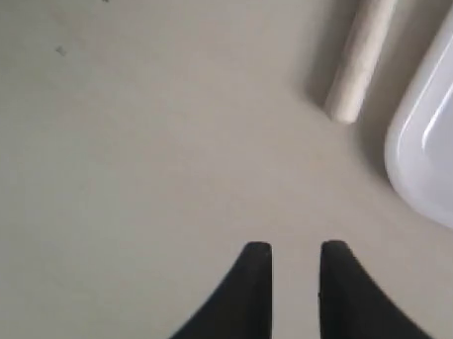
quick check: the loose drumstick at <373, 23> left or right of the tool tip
Easy: right.

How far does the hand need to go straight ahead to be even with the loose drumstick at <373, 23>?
Close to 10.6 centimeters.

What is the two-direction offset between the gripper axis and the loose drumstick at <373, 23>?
Move 3.3 centimeters to the right and 4.9 centimeters up.

